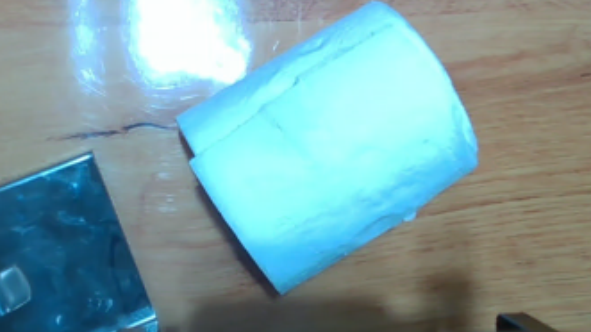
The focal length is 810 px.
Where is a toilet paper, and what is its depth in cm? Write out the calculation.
Location: (334, 141)
Opposite edges: (219, 211), (447, 77)
Apparent size = sqrt((447 - 219)^2 + (211 - 77)^2) = 264 px
Real size: about 10.8 cm
Depth = focal length * real size / apparent size = 810 * 10.8 / 264 = 33.1 cm
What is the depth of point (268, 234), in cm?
33.6
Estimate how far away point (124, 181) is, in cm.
42.7
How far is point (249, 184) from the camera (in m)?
0.333
